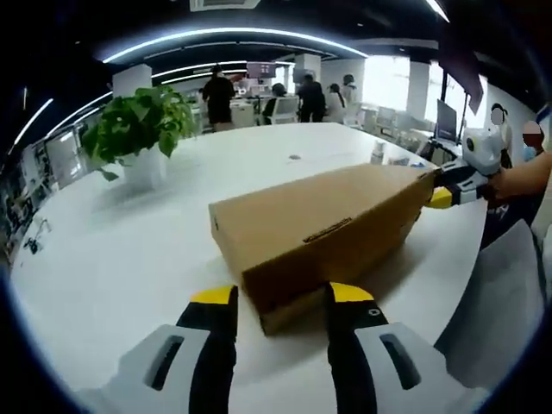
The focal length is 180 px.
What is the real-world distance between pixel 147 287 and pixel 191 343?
240mm

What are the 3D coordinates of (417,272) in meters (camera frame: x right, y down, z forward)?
(0.222, 0.110, 0.226)

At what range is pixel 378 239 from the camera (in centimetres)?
15.3

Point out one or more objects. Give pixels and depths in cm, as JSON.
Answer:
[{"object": "cardboard shoe box", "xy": [324, 224], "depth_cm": 11.6}, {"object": "white counter", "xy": [129, 250], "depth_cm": 25.0}]

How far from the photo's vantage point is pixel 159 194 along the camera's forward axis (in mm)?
411

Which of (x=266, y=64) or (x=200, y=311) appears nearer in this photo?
(x=200, y=311)

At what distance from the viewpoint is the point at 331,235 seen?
4.26 inches

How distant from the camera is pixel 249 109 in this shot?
2.758 meters

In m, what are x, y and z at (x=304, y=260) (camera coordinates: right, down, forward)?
(0.013, 0.033, 0.104)

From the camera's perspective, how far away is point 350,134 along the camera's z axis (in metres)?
0.945

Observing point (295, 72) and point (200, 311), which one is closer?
point (200, 311)

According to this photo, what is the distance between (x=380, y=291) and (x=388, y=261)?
0.062 metres

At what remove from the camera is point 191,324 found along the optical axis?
0.200ft

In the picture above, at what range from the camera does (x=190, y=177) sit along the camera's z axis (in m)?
0.486

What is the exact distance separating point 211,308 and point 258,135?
2.858ft

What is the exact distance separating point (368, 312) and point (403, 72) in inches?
229.69

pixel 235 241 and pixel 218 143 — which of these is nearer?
pixel 235 241

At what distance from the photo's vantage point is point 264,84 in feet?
10.054
